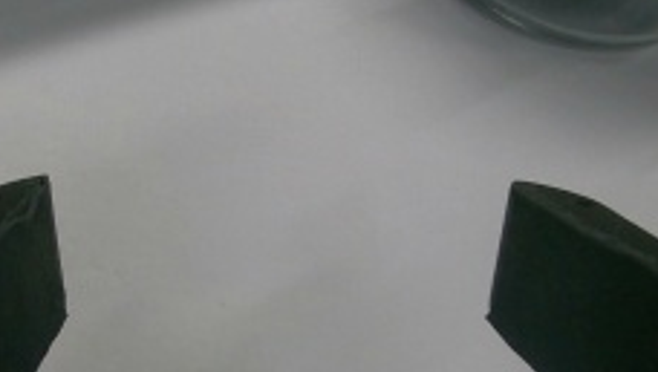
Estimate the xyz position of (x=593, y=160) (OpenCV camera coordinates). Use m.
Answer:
(0.088, -0.008, 0.228)

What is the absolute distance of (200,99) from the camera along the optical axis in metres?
0.201

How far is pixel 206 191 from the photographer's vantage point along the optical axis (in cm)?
18.0

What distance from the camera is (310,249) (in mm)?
177

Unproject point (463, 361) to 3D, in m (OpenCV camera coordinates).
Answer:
(0.035, 0.047, 0.168)

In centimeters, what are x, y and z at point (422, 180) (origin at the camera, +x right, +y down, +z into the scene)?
(2.8, -0.1, 20.3)

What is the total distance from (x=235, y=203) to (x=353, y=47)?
0.276 ft

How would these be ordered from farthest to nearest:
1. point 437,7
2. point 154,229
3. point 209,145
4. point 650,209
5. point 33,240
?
1. point 437,7
2. point 650,209
3. point 209,145
4. point 154,229
5. point 33,240

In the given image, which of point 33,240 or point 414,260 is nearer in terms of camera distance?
point 33,240

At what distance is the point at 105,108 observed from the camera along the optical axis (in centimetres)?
18.9

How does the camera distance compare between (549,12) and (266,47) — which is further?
(549,12)

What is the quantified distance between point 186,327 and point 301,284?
0.034 metres

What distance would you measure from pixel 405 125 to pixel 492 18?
7.6 centimetres

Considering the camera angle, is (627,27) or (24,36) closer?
(24,36)

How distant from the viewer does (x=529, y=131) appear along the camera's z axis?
22.9cm

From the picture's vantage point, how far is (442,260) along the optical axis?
186mm

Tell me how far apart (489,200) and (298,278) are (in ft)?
0.230

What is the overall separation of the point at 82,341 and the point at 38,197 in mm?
66

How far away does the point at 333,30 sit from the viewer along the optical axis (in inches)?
9.32

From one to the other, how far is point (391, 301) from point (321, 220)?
3.1 cm

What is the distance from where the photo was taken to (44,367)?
0.453 feet

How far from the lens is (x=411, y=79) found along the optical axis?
9.08 inches

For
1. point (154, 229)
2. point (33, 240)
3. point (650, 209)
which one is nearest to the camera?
point (33, 240)
